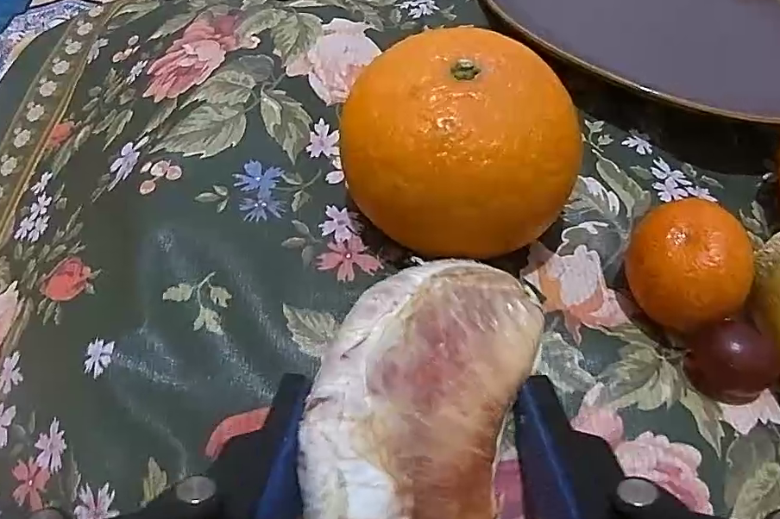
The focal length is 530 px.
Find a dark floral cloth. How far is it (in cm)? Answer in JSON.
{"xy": [152, 243], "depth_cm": 13.8}
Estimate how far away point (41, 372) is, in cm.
11.9
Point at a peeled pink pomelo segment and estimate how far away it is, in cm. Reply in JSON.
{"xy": [420, 376], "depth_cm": 10.5}
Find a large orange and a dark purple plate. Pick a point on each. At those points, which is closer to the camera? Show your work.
Large orange: at (459, 127), depth ≈ 11.9 cm
Dark purple plate: at (656, 21), depth ≈ 23.3 cm
Compare the depths: 11.9 < 23.3
Answer: large orange
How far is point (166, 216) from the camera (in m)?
0.14
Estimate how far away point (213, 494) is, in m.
0.07
